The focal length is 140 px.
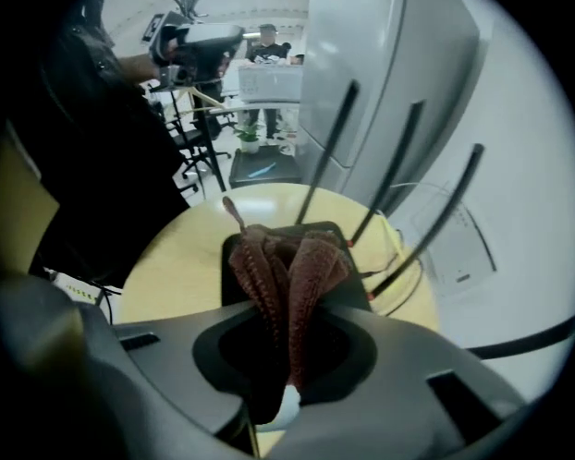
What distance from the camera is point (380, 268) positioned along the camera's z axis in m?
0.201

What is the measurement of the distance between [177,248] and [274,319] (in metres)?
0.213

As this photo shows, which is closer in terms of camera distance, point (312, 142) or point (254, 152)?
point (312, 142)

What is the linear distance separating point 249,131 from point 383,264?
35.19 inches

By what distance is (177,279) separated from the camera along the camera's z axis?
0.170 m

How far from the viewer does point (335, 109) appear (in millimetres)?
386

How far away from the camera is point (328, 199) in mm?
283

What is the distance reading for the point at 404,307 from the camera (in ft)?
0.538

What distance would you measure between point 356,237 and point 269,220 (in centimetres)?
14.6

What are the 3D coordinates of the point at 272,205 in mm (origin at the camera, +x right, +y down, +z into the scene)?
(-30, -48, 266)

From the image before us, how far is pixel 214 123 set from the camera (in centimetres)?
122.6

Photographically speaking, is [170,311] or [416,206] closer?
[170,311]

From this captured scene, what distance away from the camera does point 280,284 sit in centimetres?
8.9

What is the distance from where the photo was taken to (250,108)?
2.252ft

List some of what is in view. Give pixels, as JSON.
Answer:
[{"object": "cloth", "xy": [291, 264]}]

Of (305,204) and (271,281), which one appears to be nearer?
(271,281)

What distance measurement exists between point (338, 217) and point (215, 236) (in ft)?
0.737

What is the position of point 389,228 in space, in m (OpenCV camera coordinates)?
(0.209, -0.003, 0.248)
